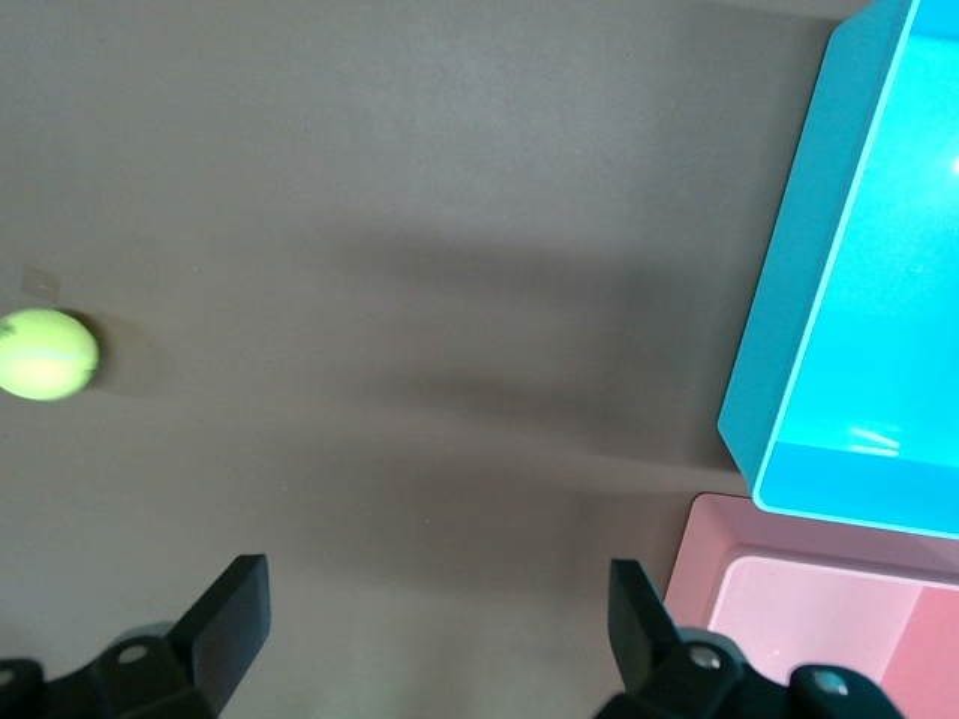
How far away does the tennis ball near 48,354 sit from the point where this was shot?
=> 424 mm
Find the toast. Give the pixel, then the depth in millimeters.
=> I don't see any toast in this image.
